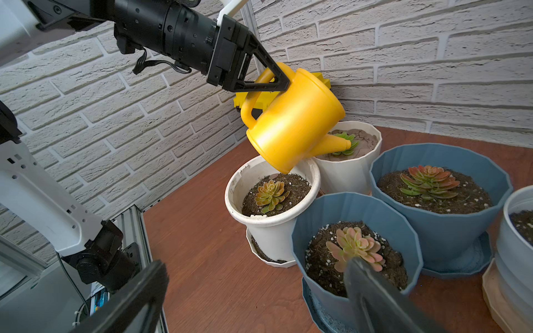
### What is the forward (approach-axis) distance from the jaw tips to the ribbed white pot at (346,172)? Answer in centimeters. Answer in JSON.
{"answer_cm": 23.5}

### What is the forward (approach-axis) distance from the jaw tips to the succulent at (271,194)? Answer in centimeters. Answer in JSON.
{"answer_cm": 21.8}

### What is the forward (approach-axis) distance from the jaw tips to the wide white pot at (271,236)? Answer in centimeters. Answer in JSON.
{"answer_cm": 15.6}

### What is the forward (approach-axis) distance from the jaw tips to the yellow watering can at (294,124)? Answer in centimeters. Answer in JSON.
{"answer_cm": 18.8}

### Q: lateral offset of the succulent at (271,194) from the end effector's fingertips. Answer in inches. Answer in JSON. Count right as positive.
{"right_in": 0.9}

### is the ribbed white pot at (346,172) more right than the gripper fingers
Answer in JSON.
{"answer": true}

